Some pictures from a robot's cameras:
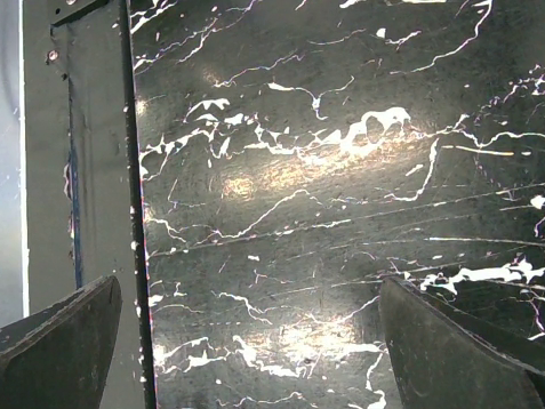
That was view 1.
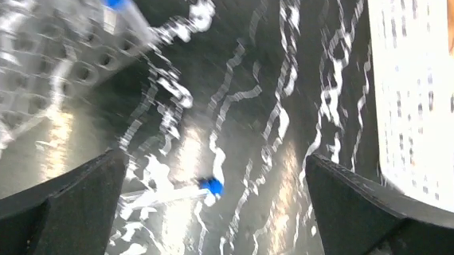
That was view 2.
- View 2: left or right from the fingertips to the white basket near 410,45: right
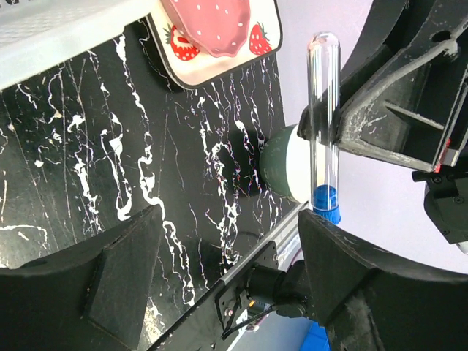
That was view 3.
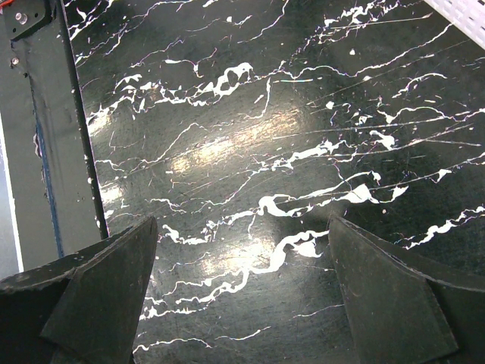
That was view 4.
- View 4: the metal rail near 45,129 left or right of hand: left
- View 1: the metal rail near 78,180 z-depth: 37.8 centimetres
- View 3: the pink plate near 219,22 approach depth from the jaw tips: 38.3 centimetres
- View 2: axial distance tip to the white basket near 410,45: 14.6 centimetres
